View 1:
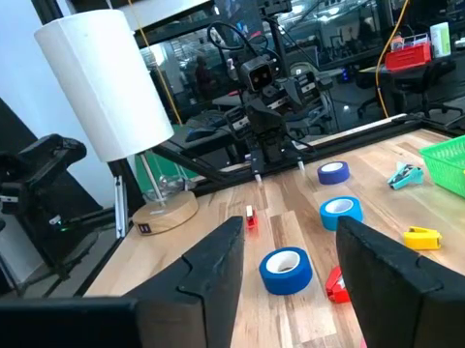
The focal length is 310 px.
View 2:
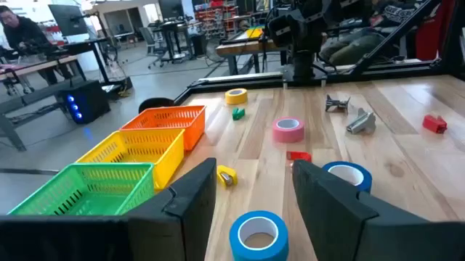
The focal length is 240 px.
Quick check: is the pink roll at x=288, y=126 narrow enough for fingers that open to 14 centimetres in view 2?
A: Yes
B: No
A

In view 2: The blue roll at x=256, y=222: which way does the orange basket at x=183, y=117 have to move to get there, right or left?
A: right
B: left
A

